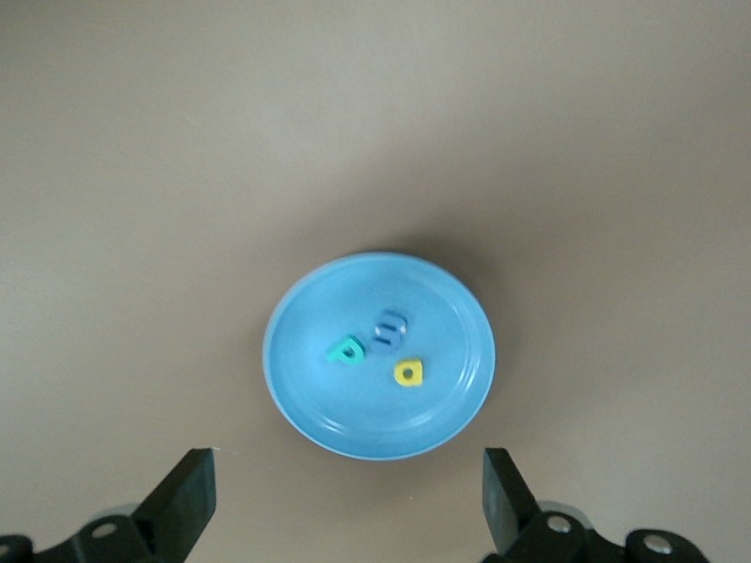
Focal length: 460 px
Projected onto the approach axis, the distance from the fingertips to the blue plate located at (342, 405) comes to 25.0 cm.
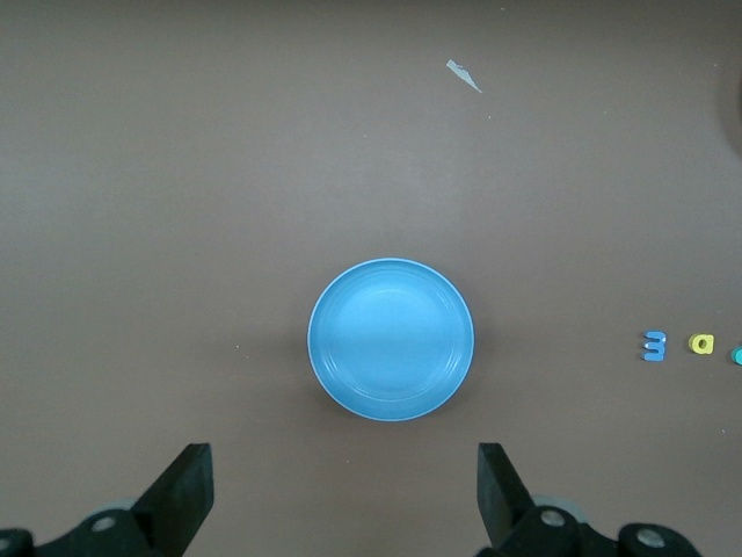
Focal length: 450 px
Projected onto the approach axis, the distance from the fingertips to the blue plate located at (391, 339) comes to 38.6 cm.
